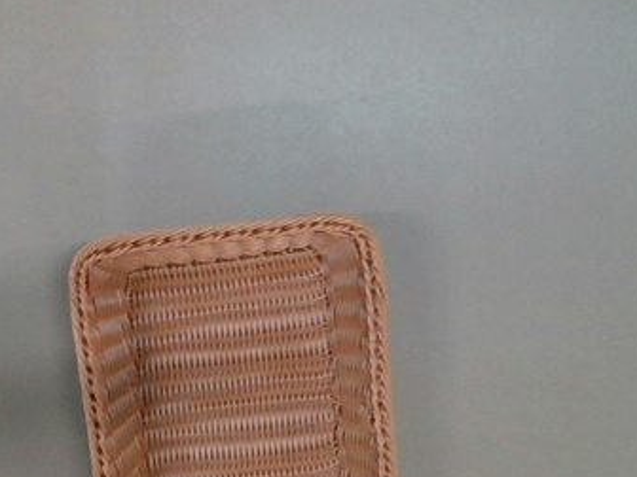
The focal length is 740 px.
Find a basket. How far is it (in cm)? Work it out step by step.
Pixel: (234, 339)
Endpoints: (91, 442), (389, 412)
Span in pixels = √((389 - 91)² + (442 - 412)²) = 300 px
Real span ≈ 23.8 cm
Depth = focal length × real span / span in pixels = 740 × 23.8 / 300 = 58.7 cm
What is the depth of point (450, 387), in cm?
63.8
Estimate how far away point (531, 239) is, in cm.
62.0
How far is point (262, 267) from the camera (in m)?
0.619
